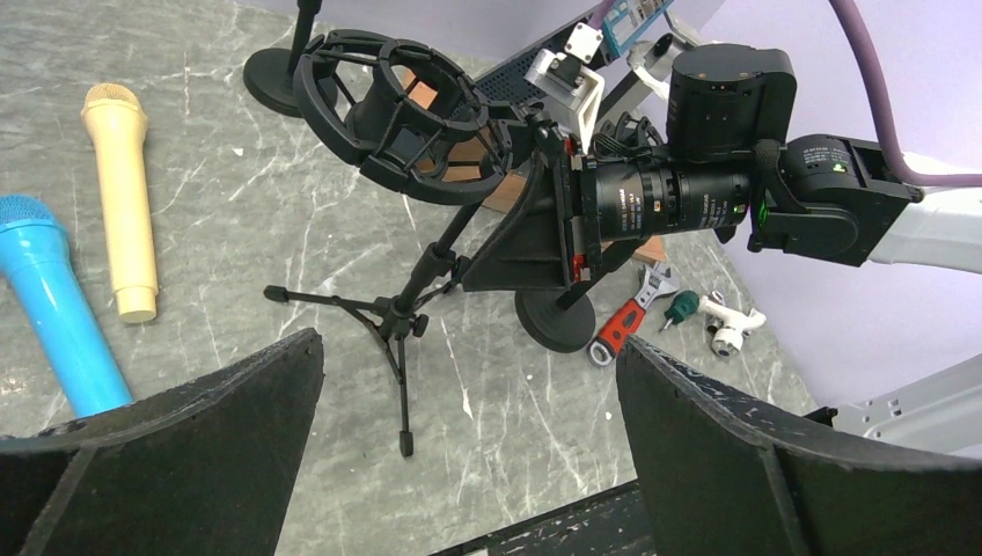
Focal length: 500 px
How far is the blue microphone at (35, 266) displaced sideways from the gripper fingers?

It's 32.5 centimeters to the left.

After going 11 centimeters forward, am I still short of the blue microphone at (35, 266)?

Yep

